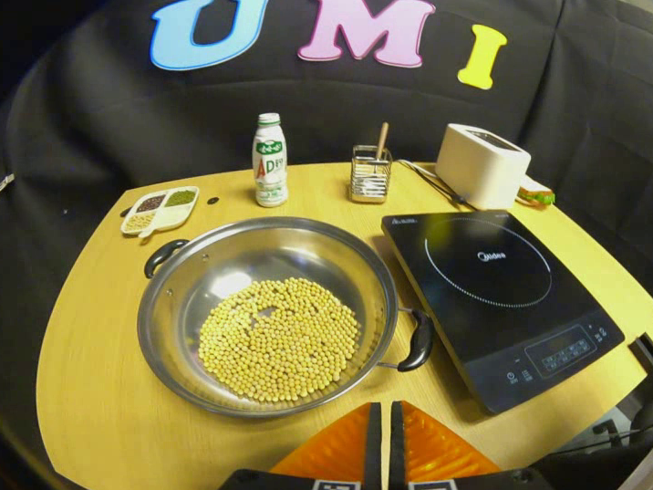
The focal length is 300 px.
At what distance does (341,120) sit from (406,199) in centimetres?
36.5

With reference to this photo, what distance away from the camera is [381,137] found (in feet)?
1.924

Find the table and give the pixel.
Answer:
(99, 412)

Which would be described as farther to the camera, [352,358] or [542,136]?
[542,136]

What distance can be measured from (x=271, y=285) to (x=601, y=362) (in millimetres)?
485

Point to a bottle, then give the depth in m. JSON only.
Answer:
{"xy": [269, 160], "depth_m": 0.511}

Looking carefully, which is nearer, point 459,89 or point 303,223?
point 303,223

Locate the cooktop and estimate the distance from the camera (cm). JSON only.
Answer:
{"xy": [501, 296], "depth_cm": 30.4}

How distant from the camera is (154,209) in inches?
21.25

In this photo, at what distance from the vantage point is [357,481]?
6.5 cm

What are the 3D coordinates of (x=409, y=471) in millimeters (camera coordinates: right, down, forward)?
(24, 87, 68)

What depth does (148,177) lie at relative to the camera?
691 mm

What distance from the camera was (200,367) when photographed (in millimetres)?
269

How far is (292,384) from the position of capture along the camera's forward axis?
0.262m

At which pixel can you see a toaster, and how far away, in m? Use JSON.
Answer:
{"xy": [482, 166], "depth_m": 0.508}

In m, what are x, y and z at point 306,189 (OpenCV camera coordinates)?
(-0.047, -0.141, 0.641)

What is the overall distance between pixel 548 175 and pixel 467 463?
1.173 meters

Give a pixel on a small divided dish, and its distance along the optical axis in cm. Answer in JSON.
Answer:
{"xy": [160, 210], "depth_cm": 53.6}

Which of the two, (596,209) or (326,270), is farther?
(596,209)

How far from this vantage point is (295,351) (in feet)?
0.971

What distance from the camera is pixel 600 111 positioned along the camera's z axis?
0.622 meters

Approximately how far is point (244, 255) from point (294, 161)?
20.57 inches

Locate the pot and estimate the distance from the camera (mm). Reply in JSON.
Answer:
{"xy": [268, 314], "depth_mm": 341}
